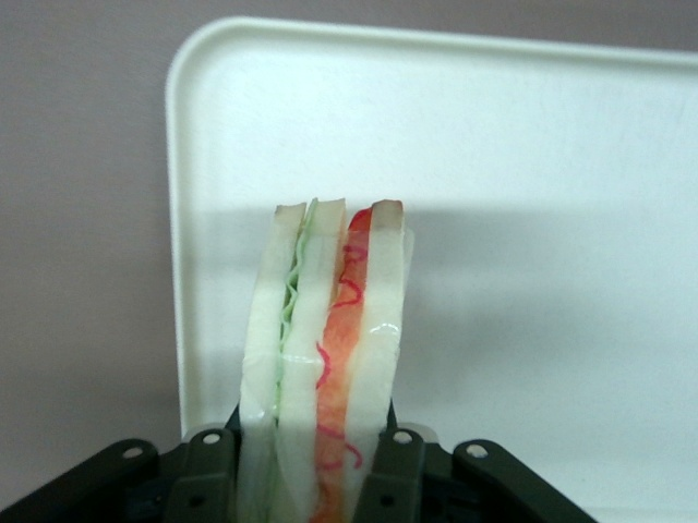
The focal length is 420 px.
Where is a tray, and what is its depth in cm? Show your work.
Pixel: (539, 162)
Edge pixels: (423, 423), (453, 35)
Size in the image = sqrt((453 - 423)**2 + (423 - 35)**2) = 389 px
Physical size ~ 19.5 cm
Distance from the camera = focal length * physical size / size in the image = 420 * 19.5 / 389 = 21.1 cm
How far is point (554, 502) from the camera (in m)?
0.09
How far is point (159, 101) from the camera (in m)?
0.19
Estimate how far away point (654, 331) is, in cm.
22.8
